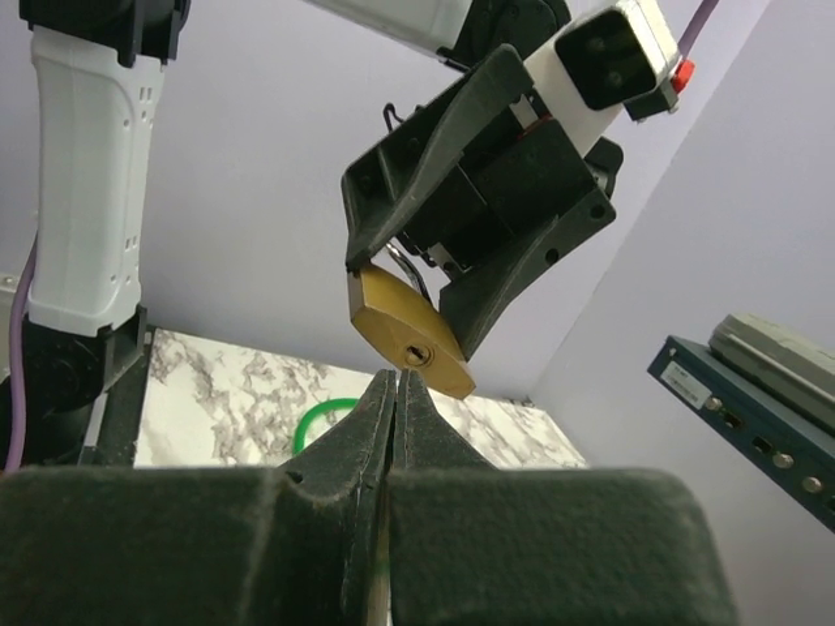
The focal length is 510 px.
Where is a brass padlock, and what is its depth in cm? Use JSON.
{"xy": [393, 316], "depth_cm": 18.0}
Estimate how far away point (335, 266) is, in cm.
76.5
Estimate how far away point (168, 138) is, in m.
0.604
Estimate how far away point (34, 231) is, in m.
0.607
